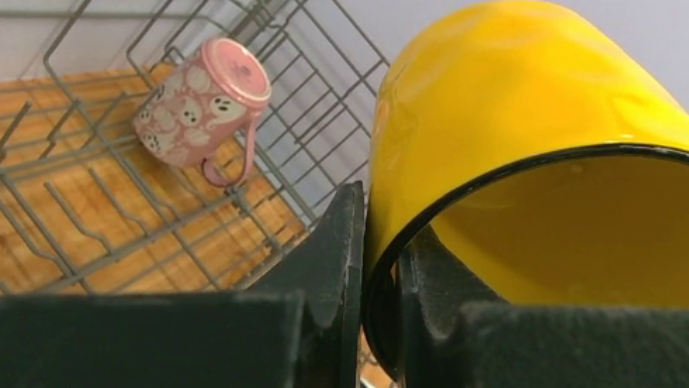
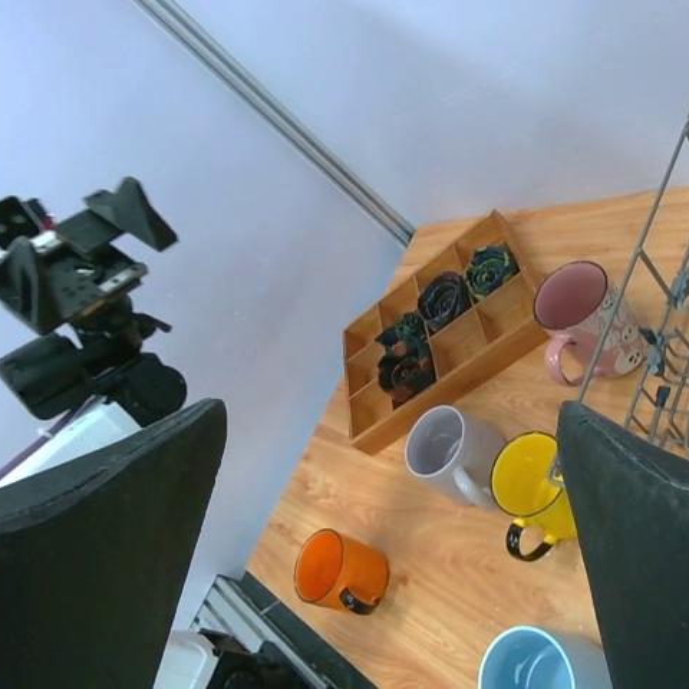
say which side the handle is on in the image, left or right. right
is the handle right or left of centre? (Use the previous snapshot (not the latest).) left
